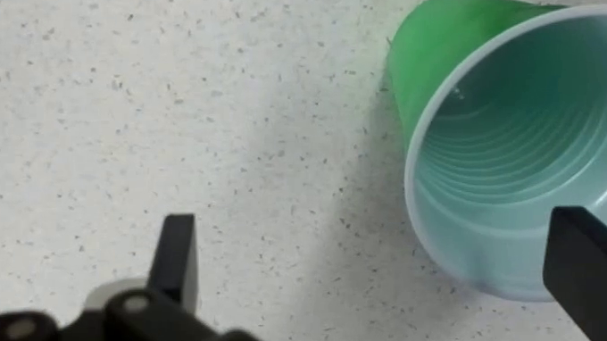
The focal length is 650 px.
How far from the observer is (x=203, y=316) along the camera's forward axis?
340 mm

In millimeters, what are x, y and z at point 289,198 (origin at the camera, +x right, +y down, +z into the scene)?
(-7, 14, 316)

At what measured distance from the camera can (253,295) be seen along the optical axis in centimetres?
33.8

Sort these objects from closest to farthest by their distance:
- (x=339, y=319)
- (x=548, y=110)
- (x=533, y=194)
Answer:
(x=533, y=194) < (x=548, y=110) < (x=339, y=319)

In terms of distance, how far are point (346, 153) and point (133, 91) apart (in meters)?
0.102

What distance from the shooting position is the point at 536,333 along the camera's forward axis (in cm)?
35.8

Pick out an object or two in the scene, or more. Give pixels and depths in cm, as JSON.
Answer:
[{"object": "green cup", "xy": [529, 144], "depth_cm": 26.7}]

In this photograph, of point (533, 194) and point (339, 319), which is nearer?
point (533, 194)

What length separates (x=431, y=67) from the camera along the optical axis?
19.1 centimetres

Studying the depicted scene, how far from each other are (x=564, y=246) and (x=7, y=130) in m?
0.240

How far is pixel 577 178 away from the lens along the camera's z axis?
23.7 cm

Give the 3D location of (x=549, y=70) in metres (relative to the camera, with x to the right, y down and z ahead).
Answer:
(0.097, -0.040, 0.269)

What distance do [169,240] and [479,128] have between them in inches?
7.45

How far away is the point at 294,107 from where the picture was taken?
11.70 inches

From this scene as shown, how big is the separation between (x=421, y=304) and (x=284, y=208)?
93mm

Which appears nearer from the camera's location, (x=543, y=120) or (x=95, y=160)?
(x=543, y=120)

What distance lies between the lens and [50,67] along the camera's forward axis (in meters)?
0.280

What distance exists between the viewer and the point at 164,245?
137 mm
